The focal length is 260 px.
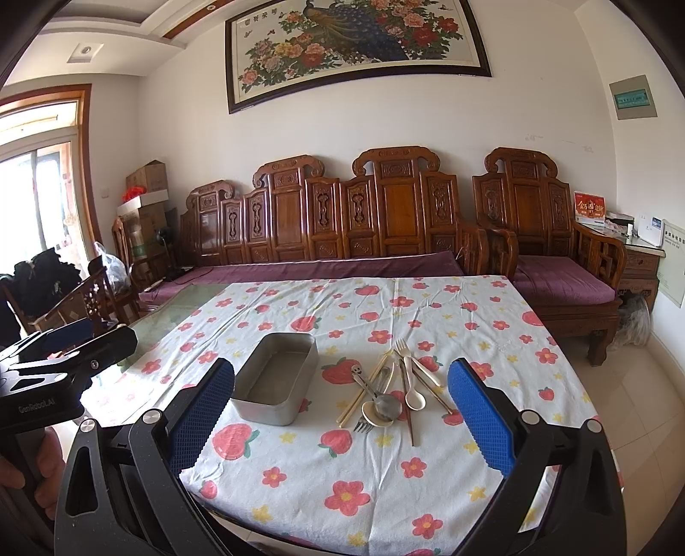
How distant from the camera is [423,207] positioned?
1.405 metres

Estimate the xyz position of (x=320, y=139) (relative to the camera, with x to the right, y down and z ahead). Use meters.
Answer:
(-0.127, -0.942, 1.473)

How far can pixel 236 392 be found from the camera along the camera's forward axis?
42.5 cm

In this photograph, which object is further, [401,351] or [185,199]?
[185,199]

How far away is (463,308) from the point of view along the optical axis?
0.656 meters

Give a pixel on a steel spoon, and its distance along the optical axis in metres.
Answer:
(385, 406), 0.384 metres

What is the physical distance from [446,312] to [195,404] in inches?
25.94

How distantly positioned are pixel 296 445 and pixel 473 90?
1846mm

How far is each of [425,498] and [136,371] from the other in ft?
2.385

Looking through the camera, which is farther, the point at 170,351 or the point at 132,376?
the point at 170,351

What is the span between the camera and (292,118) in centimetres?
145.2

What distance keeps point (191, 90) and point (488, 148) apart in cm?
230.8

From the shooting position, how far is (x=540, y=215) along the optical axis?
119.6 cm

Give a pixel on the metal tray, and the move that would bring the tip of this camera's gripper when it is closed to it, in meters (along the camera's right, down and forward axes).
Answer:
(278,385), offset (-0.122, 0.153, 0.352)

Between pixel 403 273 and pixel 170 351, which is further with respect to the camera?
pixel 403 273

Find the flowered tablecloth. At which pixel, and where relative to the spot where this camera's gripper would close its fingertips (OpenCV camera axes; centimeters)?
[385, 483], offset (5.8, 22.1, 14.4)

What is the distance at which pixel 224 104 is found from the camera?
1490 mm

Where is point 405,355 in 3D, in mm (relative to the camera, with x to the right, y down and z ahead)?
(133, 137, 519)

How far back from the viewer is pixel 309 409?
1.379ft

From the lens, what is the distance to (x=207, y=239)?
1855 mm
